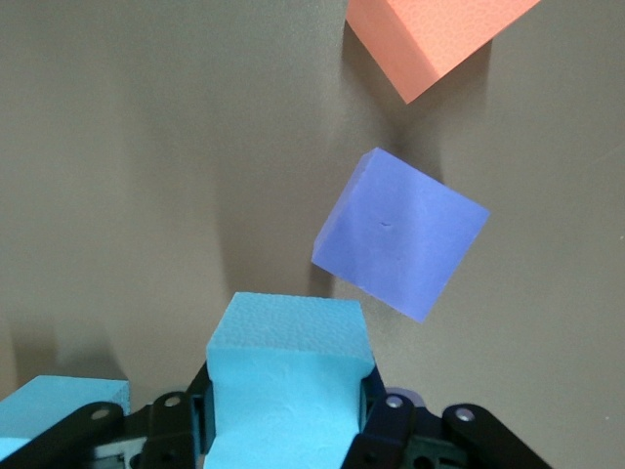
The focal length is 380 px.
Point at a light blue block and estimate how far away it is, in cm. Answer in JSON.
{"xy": [289, 357], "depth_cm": 13.0}
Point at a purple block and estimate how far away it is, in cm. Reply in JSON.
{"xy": [397, 232], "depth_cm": 17.2}
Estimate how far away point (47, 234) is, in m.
0.235
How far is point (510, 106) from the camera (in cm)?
21.9
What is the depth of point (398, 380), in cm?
24.7
